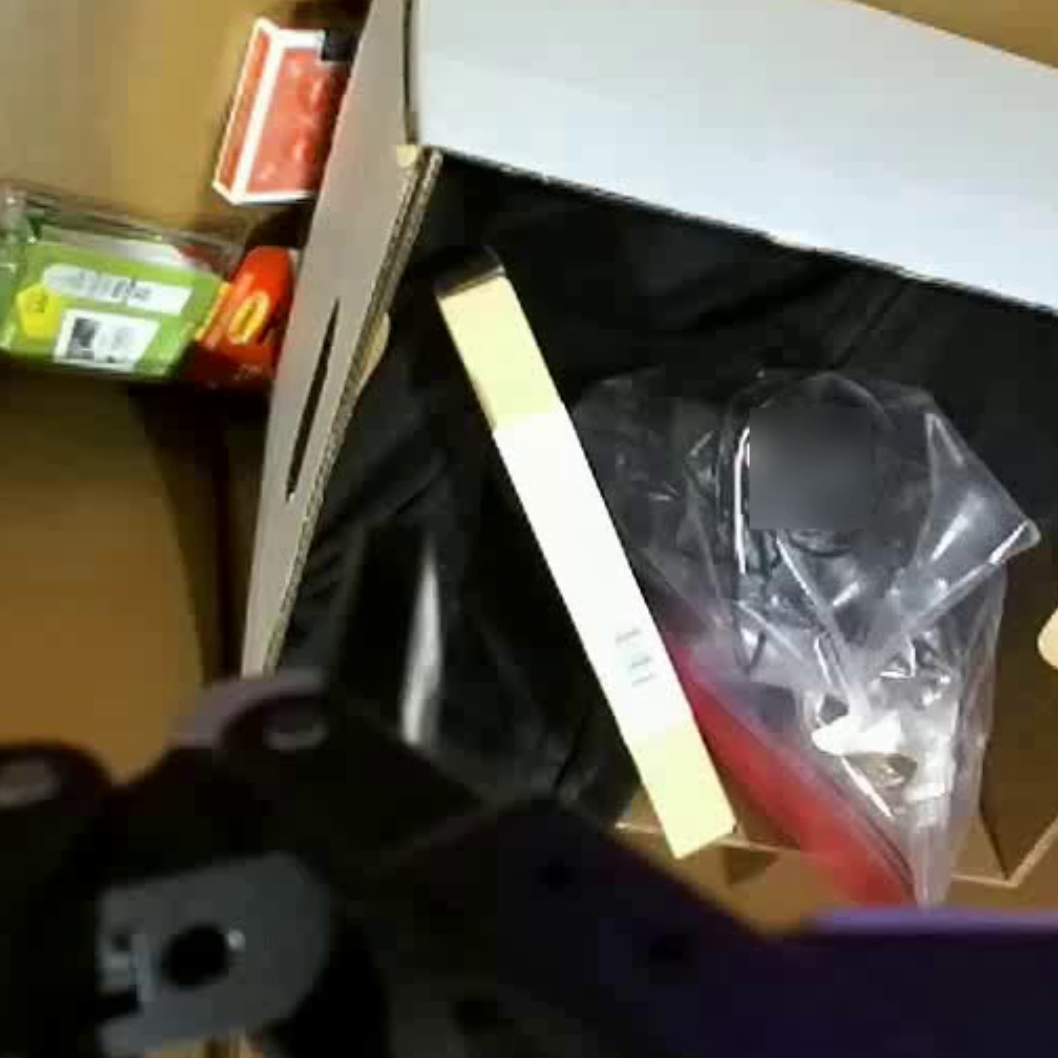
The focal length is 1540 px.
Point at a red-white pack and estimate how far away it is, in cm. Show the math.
Position in the image: (276, 114)
Opposite edges: (258, 205), (304, 28)
Size in pixels = √((304 - 258)² + (205 - 28)²) = 183 px
Real size ≈ 9.1 cm
Depth = focal length × real size / size in pixels = 1540 × 9.1 / 183 = 76.6 cm
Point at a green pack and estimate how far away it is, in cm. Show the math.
Position in the image: (103, 292)
Opposite edges: (64, 367), (112, 208)
Size in pixels = √((112 - 64)² + (367 - 208)²) = 166 px
Real size ≈ 8.6 cm
Depth = focal length × real size / size in pixels = 1540 × 8.6 / 166 = 79.8 cm
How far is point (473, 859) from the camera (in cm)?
9.3
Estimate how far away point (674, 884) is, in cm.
9.2
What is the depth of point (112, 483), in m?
0.777
